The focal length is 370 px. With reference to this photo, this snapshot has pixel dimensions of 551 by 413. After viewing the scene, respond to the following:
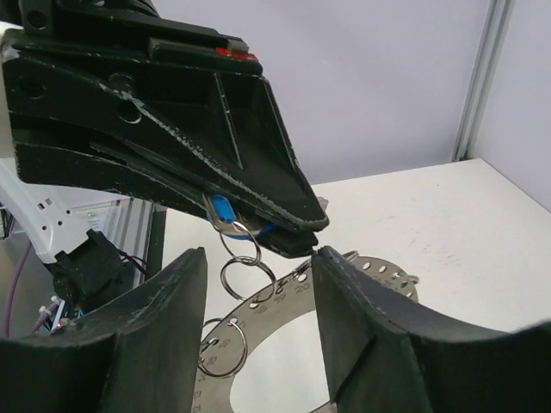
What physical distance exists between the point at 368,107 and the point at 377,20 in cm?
16.7

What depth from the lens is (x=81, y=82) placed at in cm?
12.7

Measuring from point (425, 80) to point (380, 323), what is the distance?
0.807 meters

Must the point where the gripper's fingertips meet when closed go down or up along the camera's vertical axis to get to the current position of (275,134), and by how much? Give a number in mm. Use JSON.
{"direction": "up", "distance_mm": 50}

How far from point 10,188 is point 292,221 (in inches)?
17.74

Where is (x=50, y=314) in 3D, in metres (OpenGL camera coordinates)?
(-0.354, -0.170, -0.565)

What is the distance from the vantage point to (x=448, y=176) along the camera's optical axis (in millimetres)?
800

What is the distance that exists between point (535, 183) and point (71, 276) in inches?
31.72

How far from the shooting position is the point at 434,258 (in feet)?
2.020

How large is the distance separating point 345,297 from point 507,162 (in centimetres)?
82.6

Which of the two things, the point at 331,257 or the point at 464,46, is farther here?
the point at 464,46

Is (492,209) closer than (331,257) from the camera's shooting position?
No

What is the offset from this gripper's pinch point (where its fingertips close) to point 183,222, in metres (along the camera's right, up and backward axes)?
(-0.177, -0.013, -0.587)

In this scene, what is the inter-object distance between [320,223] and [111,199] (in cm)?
77.6

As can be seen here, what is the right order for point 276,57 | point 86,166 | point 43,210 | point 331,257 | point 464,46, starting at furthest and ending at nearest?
point 464,46 > point 276,57 > point 43,210 > point 86,166 > point 331,257

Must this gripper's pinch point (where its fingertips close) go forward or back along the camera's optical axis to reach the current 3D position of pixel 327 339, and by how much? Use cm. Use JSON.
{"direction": "back", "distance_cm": 3.1}

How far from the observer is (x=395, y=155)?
2.855 feet

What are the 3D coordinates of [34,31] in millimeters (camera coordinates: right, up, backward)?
(-87, 64, -131)

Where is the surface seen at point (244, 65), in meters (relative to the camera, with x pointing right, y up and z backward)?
(-0.014, 0.063, -0.166)

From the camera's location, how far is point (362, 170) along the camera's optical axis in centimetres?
88.0

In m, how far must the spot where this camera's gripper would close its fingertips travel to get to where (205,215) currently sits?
0.027

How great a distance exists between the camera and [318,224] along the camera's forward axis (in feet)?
0.454

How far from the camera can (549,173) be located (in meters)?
0.676

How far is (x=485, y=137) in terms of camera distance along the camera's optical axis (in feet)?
2.685

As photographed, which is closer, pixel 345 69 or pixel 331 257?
pixel 331 257

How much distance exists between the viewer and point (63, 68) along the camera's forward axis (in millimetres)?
125

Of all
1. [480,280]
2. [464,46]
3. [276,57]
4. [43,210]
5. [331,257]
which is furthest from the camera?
[464,46]
